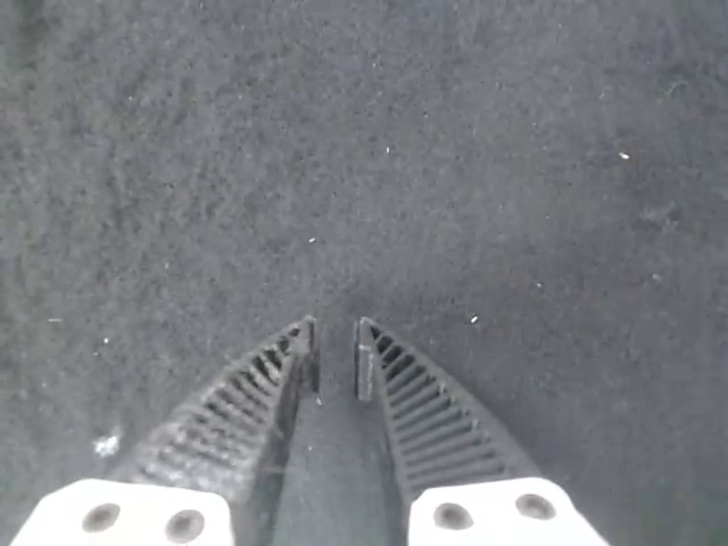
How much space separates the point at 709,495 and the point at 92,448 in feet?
0.53

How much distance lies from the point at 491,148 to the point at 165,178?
90mm

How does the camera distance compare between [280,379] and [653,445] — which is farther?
[653,445]

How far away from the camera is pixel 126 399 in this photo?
5.63 inches

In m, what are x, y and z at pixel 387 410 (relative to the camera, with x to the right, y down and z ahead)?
(0.006, 0.027, 0.096)

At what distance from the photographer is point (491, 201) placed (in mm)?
137

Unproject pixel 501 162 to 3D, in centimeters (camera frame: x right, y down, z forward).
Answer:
(3.8, -2.7, 13.7)

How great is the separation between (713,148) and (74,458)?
18.7 centimetres

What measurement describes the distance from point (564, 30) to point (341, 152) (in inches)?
2.63

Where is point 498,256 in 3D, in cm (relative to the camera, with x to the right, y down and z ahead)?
(3.7, -0.2, 13.7)

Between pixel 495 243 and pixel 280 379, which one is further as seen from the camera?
pixel 495 243

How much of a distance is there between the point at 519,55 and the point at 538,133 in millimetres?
22

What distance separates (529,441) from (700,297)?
0.187ft

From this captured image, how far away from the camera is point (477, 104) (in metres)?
0.14

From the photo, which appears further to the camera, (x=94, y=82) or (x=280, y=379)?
(x=94, y=82)

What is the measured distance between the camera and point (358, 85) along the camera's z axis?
0.462ft

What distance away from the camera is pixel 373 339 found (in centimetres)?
11.8

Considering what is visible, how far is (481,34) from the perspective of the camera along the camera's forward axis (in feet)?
0.45

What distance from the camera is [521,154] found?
137 millimetres

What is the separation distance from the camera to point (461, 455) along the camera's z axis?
8.6 cm

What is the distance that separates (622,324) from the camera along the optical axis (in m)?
0.13
